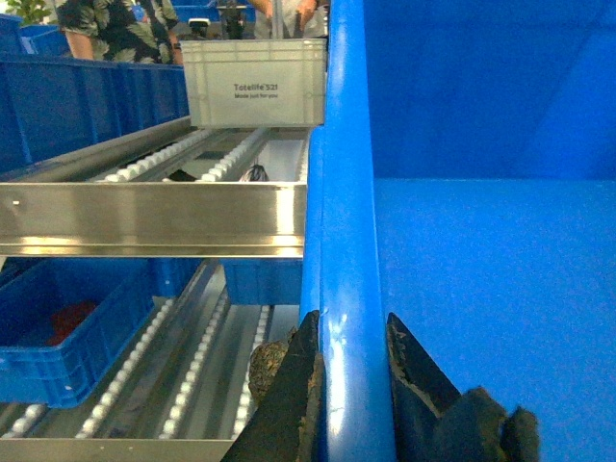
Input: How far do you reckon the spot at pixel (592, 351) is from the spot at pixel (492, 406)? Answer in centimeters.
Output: roughly 22.4 cm
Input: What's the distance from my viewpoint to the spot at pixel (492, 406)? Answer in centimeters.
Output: Maybe 6.9 cm.
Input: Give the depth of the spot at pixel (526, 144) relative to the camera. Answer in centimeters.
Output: The spot at pixel (526, 144) sits about 28.7 cm away.
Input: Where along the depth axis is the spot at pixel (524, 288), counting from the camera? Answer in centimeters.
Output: 26.3 cm from the camera.
